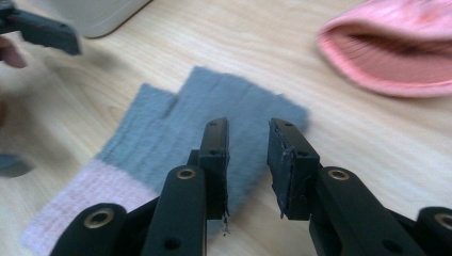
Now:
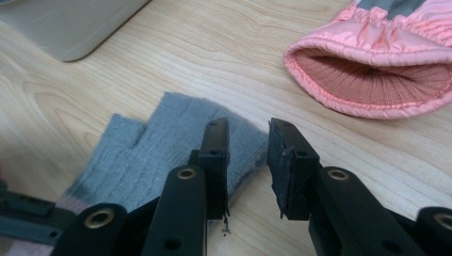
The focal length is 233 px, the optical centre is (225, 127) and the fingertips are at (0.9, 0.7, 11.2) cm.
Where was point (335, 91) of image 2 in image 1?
[371, 69]
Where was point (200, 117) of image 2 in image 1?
[233, 91]
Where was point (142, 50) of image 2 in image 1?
[166, 29]
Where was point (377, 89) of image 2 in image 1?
[419, 66]
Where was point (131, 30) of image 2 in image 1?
[155, 10]
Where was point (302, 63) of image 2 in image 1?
[338, 41]
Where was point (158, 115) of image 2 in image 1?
[189, 88]
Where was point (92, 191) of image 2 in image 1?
[122, 158]
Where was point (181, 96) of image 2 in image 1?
[212, 71]
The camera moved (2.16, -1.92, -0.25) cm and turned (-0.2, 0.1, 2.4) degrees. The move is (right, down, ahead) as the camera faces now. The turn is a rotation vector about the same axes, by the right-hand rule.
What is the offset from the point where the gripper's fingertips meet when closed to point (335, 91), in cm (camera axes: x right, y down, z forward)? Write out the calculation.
In image 1: (371, 69)
Lens distortion: small
Without the rotation = (371, 69) rotated by (0.2, -0.1, -2.4) degrees = (368, 62)
Parallax in x = 368 - 335 = 33 px
Pixels from centre = 368 - 225 = 143 px
Depth = (focal length * move right - pixels from centre * move ahead) / parallax = (233 * 2.16 - 143 * (-0.25)) / 33 = (503.28 - (-35.75)) / 33 = 539.03 / 33 = 16.3 cm
Right of the camera = (x - centre x) * depth / focal length = (335 - 225) * 16.3 / 233 = 7.7 cm
Down from the camera = (y - centre y) * depth / focal length = (91 - 127) * 16.3 / 233 = -2.5 cm
Offset = (right, down, depth) - fingertips = (7.7, -2.5, 16.3) - (0.9, 0.7, 11.2) = (6.8, -3.2, 5.1) cm
Would closing now pinch that exact spot? no
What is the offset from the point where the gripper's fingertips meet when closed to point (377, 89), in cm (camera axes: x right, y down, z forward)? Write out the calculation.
In image 1: (419, 66)
Lens distortion: small
Without the rotation = (419, 66) rotated by (0.2, -0.1, -2.4) degrees = (416, 57)
Parallax in x = 416 - 377 = 39 px
Pixels from centre = 416 - 225 = 191 px
Depth = (focal length * move right - pixels from centre * move ahead) / parallax = (233 * 2.16 - 191 * (-0.25)) / 39 = (503.28 - (-47.75)) / 39 = 551.03 / 39 = 14.1 cm
Right of the camera = (x - centre x) * depth / focal length = (377 - 225) * 14.1 / 233 = 9.2 cm
Down from the camera = (y - centre y) * depth / focal length = (89 - 127) * 14.1 / 233 = -2.3 cm
Offset = (right, down, depth) - fingertips = (9.2, -2.3, 14.1) - (0.9, 0.7, 11.2) = (8.3, -3.0, 2.9) cm
Would closing now pinch that exact spot? no
